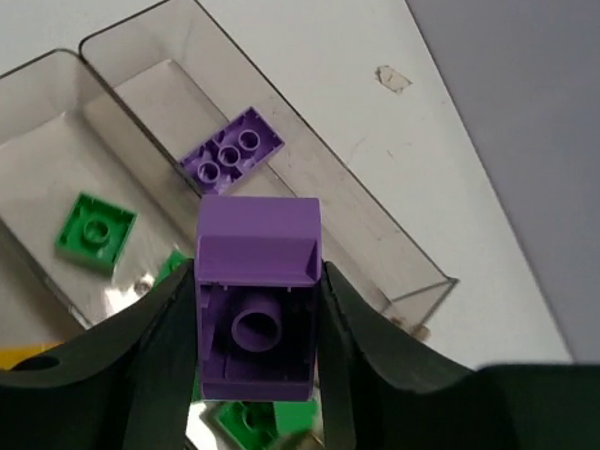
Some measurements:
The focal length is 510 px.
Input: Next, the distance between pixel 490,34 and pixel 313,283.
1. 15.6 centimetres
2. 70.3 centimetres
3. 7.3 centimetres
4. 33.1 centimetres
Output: 4
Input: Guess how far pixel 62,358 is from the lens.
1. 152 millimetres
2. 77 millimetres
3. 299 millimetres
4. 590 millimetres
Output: 2
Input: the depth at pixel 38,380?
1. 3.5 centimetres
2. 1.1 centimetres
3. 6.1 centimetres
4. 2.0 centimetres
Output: 3
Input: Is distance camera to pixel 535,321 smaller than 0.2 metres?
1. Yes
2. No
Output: 2
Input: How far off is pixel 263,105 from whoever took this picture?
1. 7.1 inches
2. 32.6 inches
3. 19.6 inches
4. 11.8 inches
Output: 4
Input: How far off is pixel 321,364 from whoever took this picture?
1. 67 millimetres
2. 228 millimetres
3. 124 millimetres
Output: 3
